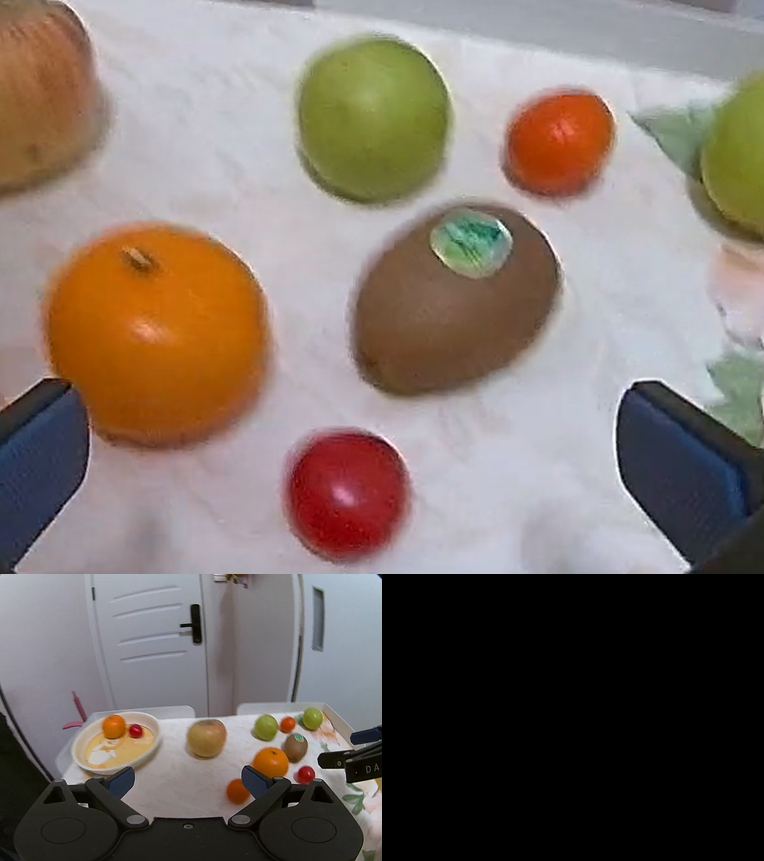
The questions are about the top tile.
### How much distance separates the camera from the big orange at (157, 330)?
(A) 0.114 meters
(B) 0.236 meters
B

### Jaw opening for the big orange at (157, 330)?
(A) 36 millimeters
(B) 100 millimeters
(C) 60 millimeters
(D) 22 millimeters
C

